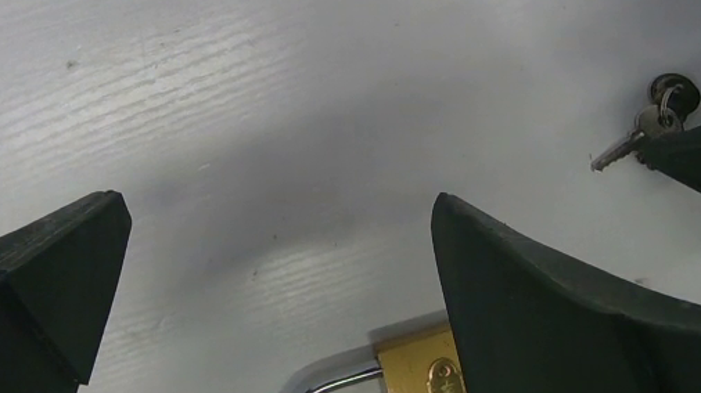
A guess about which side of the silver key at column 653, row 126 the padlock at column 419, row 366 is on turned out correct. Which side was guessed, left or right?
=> left
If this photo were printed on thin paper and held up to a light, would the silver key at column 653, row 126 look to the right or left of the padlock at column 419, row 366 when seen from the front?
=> right
